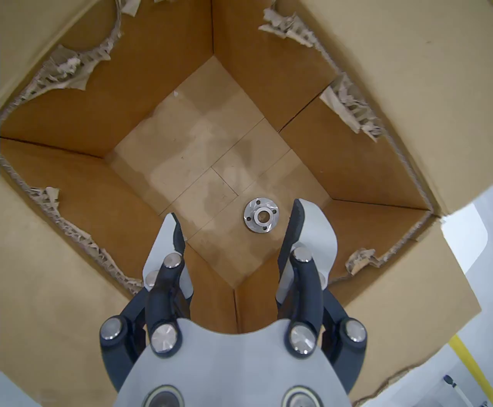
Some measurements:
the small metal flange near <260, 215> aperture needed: 0.056 meters
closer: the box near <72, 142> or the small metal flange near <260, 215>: the box
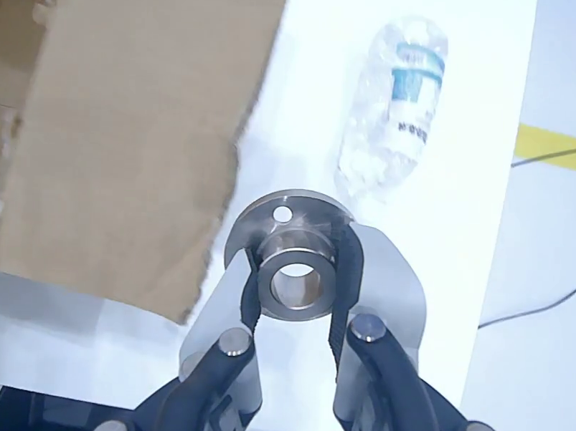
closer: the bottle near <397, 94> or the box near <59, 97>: the box
